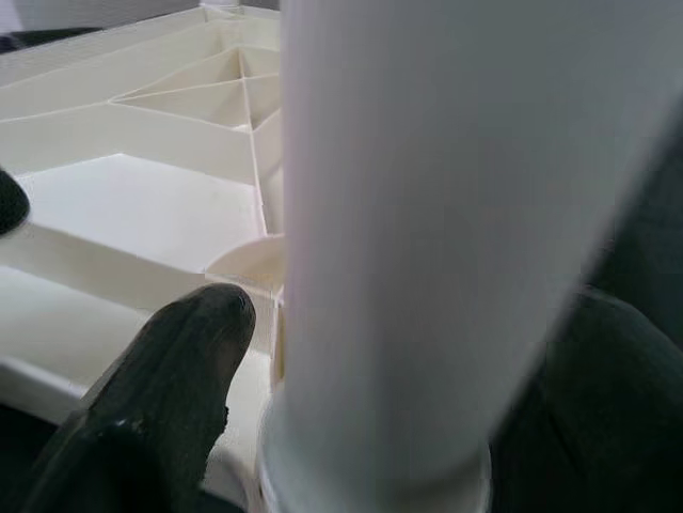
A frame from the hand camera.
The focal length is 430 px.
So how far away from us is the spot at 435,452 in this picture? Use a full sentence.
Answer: The depth at the spot at 435,452 is 6.3 centimeters.
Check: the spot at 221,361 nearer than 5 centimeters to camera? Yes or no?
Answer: No
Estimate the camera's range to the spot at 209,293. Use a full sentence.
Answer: From where the picture was taken, the spot at 209,293 is about 8.4 centimeters away.
